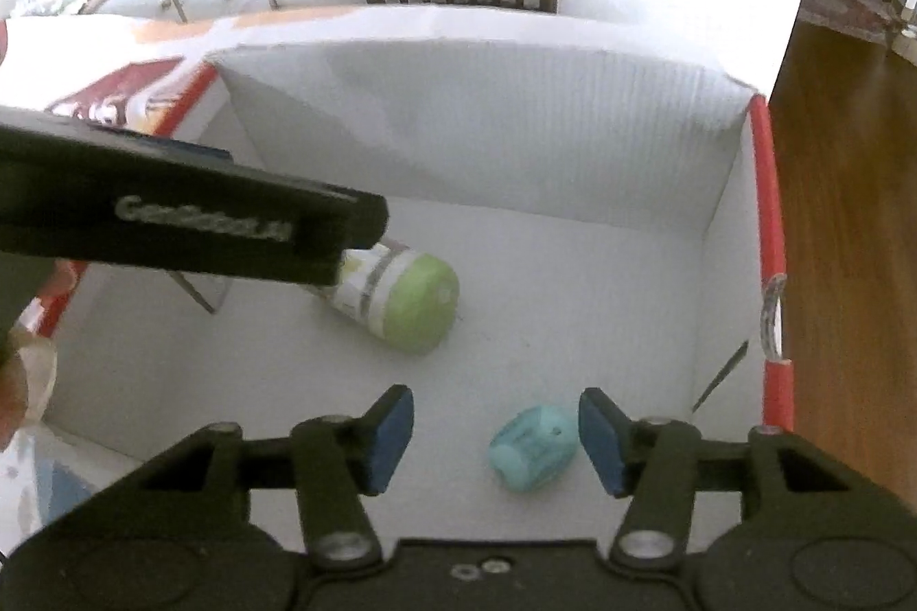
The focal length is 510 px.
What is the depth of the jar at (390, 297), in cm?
23.4
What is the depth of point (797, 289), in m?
1.090
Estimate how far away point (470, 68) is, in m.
0.217
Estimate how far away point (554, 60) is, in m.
0.204
